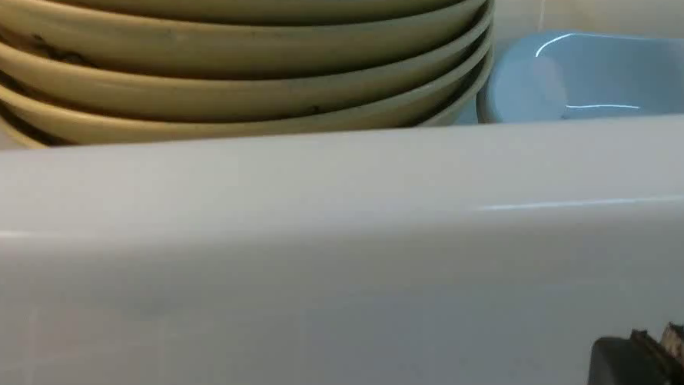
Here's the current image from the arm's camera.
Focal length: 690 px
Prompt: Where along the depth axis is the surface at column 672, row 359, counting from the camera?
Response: ~10.1 cm

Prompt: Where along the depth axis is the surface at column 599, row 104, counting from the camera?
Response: ~30.6 cm

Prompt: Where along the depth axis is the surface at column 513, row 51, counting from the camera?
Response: ~30.5 cm

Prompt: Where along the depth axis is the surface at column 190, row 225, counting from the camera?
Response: ~13.8 cm

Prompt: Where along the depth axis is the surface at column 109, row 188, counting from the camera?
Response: ~14.3 cm

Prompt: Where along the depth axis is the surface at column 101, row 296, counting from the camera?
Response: ~14.8 cm

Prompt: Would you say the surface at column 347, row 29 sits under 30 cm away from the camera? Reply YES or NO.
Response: YES

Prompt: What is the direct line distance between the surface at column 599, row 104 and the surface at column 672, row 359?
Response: ~22.4 cm

